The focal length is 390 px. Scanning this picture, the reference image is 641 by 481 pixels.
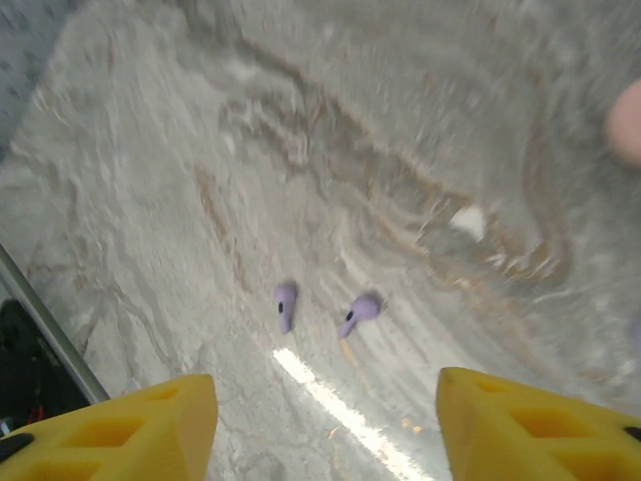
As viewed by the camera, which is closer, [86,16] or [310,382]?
[310,382]

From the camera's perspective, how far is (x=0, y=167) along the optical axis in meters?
0.496

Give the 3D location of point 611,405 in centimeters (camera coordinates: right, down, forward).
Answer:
(14.3, 8.1, 19.1)

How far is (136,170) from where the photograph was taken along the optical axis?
374 mm

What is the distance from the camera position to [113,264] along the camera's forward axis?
0.372m

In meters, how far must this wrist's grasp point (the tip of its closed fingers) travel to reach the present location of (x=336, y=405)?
0.177

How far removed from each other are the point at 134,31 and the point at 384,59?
0.945 ft

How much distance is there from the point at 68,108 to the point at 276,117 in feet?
0.962

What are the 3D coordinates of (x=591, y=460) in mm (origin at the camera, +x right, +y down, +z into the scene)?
(40, 33, 58)

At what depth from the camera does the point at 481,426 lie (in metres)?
0.070

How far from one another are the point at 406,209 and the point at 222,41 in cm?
23.1

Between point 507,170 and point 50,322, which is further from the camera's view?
point 50,322

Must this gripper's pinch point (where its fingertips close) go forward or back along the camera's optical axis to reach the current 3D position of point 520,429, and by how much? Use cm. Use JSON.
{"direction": "back", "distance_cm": 3.0}

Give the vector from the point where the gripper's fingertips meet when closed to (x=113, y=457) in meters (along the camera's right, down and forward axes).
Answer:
(-0.032, -0.003, -0.036)

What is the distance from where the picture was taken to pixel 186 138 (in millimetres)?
348

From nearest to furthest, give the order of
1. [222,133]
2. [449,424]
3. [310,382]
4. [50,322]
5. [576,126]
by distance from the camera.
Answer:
1. [449,424]
2. [576,126]
3. [310,382]
4. [222,133]
5. [50,322]

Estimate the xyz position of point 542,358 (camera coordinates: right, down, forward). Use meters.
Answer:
(0.117, 0.062, 0.206)

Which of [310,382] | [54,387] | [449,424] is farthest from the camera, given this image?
[54,387]

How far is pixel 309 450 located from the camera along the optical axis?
259mm

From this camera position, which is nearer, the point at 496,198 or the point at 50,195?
the point at 496,198

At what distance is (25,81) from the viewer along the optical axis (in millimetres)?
524

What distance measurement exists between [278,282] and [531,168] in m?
0.179

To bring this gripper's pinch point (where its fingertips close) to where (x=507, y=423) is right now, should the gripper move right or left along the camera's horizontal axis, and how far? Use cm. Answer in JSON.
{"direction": "right", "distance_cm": 3.0}

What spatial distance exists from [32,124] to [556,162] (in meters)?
0.558

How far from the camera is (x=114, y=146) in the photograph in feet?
1.293

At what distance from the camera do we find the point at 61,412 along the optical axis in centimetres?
36.1

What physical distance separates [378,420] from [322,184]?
160 mm
